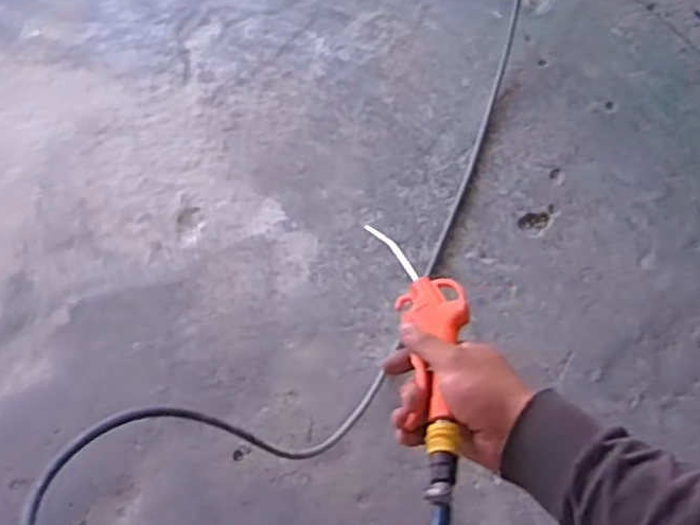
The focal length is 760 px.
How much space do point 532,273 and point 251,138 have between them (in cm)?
67.7

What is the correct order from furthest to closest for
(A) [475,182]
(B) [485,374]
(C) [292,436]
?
(A) [475,182], (C) [292,436], (B) [485,374]

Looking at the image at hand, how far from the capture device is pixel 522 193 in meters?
1.617

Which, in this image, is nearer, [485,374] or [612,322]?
[485,374]

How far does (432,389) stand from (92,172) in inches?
49.76

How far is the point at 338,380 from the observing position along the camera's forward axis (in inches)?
58.00

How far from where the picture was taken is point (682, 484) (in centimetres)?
45.9

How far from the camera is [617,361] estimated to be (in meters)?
1.507

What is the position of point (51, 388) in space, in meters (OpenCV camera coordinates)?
(-0.593, 0.251, 1.497)

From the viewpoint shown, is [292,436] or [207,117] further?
[207,117]

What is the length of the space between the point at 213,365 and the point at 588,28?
3.704 feet

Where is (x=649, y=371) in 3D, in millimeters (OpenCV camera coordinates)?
(596, 218, 1488)

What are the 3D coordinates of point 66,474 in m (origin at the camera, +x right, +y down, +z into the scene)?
(-0.546, 0.409, 1.446)

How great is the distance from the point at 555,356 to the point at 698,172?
20.22 inches

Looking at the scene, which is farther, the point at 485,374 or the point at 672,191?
the point at 672,191

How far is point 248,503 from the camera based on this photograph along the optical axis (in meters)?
1.445

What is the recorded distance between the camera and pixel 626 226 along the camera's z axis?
1.595 meters

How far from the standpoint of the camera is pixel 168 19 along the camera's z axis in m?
1.784

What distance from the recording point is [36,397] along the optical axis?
1.495 meters

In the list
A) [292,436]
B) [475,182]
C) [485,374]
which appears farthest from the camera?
[475,182]

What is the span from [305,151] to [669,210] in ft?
2.585

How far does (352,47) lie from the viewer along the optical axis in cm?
175.7

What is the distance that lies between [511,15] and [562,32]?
12.2 cm
